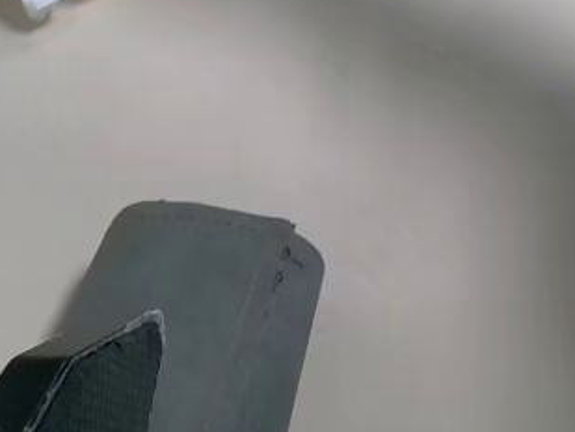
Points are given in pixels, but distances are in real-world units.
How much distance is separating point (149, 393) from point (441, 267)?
0.459 ft

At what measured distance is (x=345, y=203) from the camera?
239 mm

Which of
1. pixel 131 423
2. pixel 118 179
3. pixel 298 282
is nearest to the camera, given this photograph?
pixel 131 423

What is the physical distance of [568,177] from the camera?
9.79 inches

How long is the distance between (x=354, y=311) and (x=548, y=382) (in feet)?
0.19

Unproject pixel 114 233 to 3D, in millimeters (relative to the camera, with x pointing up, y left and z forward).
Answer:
(-5, 45, 195)

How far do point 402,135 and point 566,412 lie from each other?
115 millimetres

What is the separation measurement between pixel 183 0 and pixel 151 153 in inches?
3.68

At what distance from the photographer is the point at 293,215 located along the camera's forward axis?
23.6 centimetres

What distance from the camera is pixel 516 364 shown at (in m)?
0.20

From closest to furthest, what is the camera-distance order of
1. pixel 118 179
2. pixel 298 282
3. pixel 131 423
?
pixel 131 423 < pixel 298 282 < pixel 118 179

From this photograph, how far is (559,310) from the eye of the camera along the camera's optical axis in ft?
0.69

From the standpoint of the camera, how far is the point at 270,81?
0.28m

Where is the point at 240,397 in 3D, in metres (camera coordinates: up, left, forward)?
(-0.041, 0.010, 0.163)

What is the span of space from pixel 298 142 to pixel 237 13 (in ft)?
0.27

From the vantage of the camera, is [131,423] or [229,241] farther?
[229,241]

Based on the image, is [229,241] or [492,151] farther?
[492,151]

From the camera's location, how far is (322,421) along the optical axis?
0.19m

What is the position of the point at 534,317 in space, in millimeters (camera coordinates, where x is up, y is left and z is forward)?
(-30, -72, 208)

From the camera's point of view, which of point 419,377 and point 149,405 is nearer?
point 149,405

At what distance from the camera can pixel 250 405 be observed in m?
0.16

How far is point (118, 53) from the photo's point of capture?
29.4cm

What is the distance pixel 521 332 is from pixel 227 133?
0.12m
